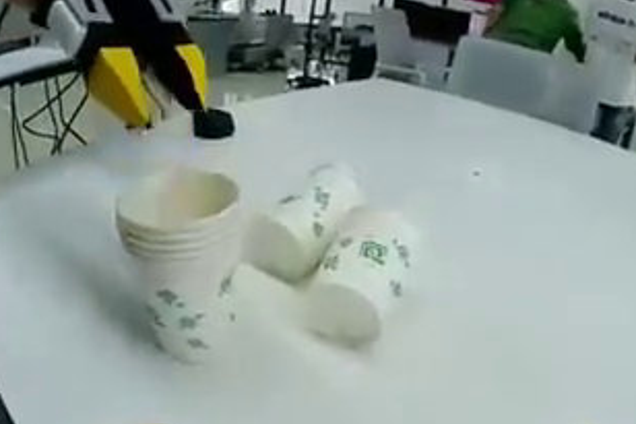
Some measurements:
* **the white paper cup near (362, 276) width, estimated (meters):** 0.053
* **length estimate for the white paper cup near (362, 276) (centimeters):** 9.9
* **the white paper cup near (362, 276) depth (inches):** 10.6
